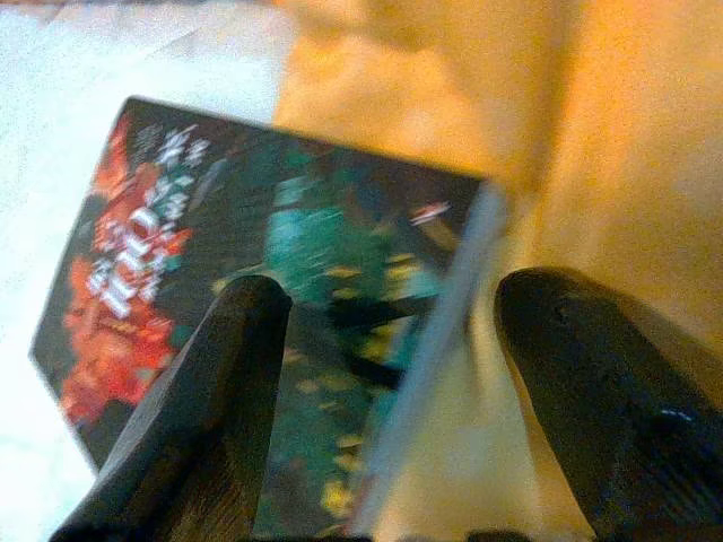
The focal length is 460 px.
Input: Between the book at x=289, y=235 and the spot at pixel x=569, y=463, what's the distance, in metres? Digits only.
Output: 0.084
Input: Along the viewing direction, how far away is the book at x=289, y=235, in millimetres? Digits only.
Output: 125
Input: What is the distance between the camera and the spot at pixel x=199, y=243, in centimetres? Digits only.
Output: 14.9
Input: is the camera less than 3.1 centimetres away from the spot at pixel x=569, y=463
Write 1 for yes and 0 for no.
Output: 0
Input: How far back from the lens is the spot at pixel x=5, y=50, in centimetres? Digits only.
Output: 39.7
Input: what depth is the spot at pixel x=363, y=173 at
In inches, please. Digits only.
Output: 4.5
